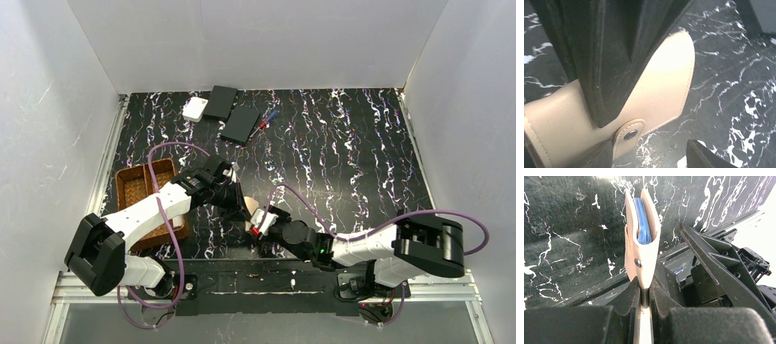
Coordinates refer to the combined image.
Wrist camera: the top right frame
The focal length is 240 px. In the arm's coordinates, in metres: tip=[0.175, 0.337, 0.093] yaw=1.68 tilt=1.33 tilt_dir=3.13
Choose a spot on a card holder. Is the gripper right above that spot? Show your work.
Card holder: at (567, 123)
Going straight down, the gripper lands at: (637, 143)
Offset right in the picture: about -0.046 m
Offset up in the picture: about -0.004 m
Picture right, in the arm's axes = (cos(yaw), sin(yaw)) = (cos(1.68), sin(1.68)) = (-0.109, 0.994)
Picture up, in the arm's axes = (-sin(yaw), cos(yaw)) = (-0.994, -0.109)
Move = offset right * picture right + offset up * picture up = -0.046 * (-0.109, 0.994) + (-0.004) * (-0.994, -0.109) = (0.009, -0.045) m
Target = tip + move = (0.175, 0.337) + (0.009, -0.045) = (0.184, 0.292) m
Distance to move = sqrt(0.009^2 + (-0.045)^2) = 0.046 m
Lined up (within 0.02 m)? 0.046 >= 0.02, so no
